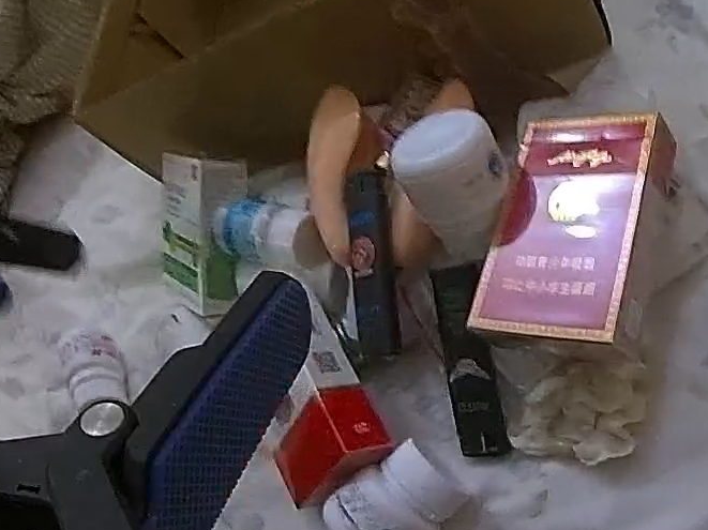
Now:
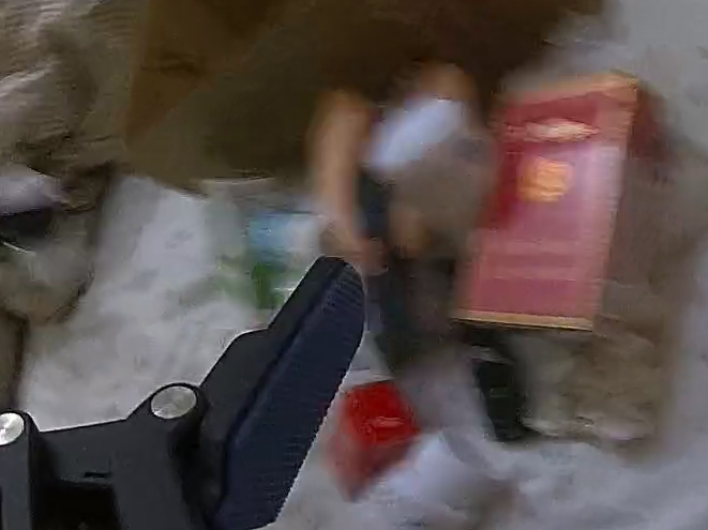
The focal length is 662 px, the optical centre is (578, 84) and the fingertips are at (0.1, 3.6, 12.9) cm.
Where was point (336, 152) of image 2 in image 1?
[331, 149]
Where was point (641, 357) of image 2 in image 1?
[634, 380]
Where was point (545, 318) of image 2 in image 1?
[562, 329]
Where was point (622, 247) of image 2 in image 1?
[638, 271]
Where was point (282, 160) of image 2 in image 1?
[251, 148]
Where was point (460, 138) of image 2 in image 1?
[484, 150]
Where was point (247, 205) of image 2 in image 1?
[219, 187]
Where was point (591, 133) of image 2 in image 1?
[617, 161]
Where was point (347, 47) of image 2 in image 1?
[344, 49]
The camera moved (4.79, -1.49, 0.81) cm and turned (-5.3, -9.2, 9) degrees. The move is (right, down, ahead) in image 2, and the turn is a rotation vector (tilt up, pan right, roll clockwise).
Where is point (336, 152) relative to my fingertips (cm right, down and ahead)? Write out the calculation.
Match in image 1: (331, 149)
Lens distortion: small
With the camera's turn undone = (331, 149) rotated by (5.3, 9.2, -9) degrees = (455, 114)
Disparity in x = 455 - 336 = 119 px
Pixels from centre = 455 - 578 = -123 px
Depth = (focal length · move right - pixels from centre · move ahead) / disparity = (662 · 4.79 - (-123) · 0.81) / 119 = (3170.98 - (-99.63)) / 119 = 3270.61 / 119 = 27.5 cm
Right of the camera ≈ -10.6 cm
Down from the camera ≈ 3.0 cm
Offset = (right, down, depth) - fingertips = (-10.6, 3.0, 27.5) - (0.1, 3.6, 12.9) = (-10.7, -0.6, 14.6) cm
Would the fingertips close on that exact spot? no
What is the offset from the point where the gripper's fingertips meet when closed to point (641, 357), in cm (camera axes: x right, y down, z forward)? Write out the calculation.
Match in image 1: (634, 380)
Lens distortion: large, but it mostly cancels out here
With the camera's turn undone = (634, 380) rotated by (5.3, 9.2, -9) degrees = (780, 297)
Disparity in x = 780 - 641 = 139 px
Pixels from centre = 780 - 578 = 202 px
Depth = (focal length · move right - pixels from centre · move ahead) / disparity = (662 · 4.79 - 202 · 0.81) / 139 = (3170.98 - 163.62) / 139 = 3007.36 / 139 = 21.6 cm
Right of the camera ≈ 2.2 cm
Down from the camera ≈ 9.6 cm
Offset = (right, down, depth) - fingertips = (2.2, 9.6, 21.6) - (0.1, 3.6, 12.9) = (2.1, 6.0, 8.7) cm
Would the fingertips close on that exact spot? no
